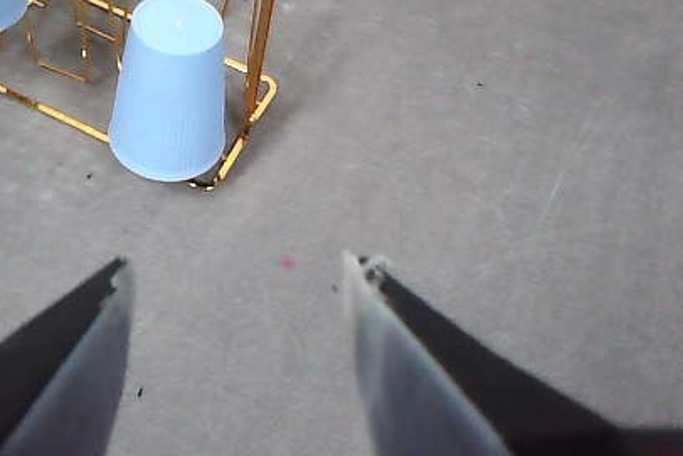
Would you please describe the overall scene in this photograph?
A light blue cup is positioned upside down on a gold-coloured wire rack, with part of another light blue object visible at the upper left edge. The rack stands on a plain grey surface bearing a few small dark specks. Two dark gripper fingers extend into view from the bottom of the image.
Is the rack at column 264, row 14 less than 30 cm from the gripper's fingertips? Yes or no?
no
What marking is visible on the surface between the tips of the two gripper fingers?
A small pinkish-red spot
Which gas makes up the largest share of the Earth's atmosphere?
Nitrogen
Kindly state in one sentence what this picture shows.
The picture shows an open two-fingered gripper above a grey surface, near a gold-coloured wire rack holding an upside-down light blue cup.
